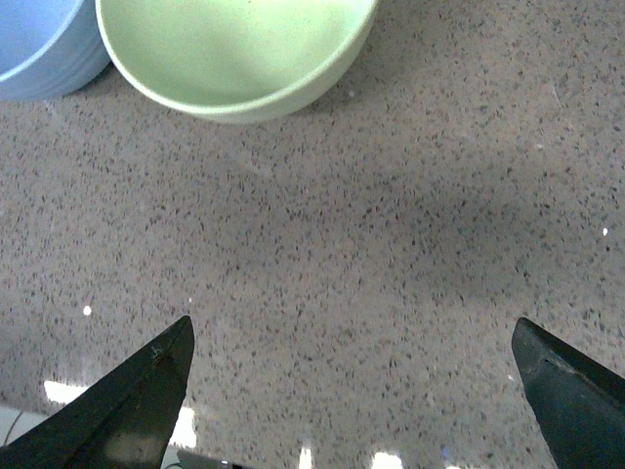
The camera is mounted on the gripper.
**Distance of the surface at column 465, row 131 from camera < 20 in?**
Yes

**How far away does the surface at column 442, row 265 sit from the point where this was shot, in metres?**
That's 0.192 m.

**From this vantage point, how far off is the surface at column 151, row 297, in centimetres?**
Roughly 22.2 cm from the viewpoint.

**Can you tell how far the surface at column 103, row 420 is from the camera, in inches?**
2.5 in from the camera.

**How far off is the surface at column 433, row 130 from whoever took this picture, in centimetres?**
Approximately 19.8 cm.

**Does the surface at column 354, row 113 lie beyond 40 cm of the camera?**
No

